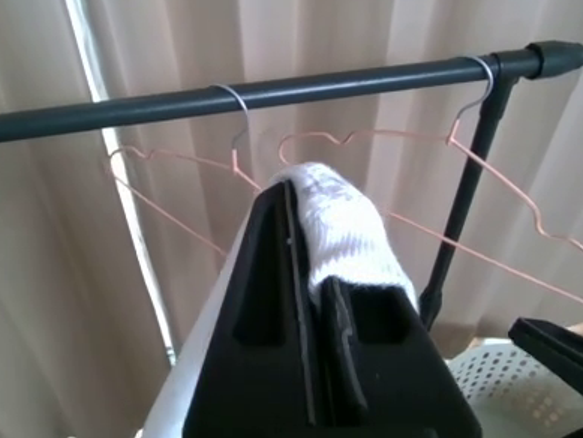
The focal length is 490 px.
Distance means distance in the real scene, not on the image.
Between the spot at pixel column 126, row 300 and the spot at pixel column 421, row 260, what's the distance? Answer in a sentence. Measured point to point, the spot at pixel column 126, row 300 and the spot at pixel column 421, row 260 are 64.7 cm apart.
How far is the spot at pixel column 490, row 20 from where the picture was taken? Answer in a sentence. The photo places the spot at pixel column 490, row 20 at a depth of 74.8 cm.
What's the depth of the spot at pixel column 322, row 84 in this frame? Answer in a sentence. From the viewpoint of this photo, the spot at pixel column 322, row 84 is 39.9 cm away.
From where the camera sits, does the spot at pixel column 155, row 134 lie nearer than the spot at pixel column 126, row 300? Yes.
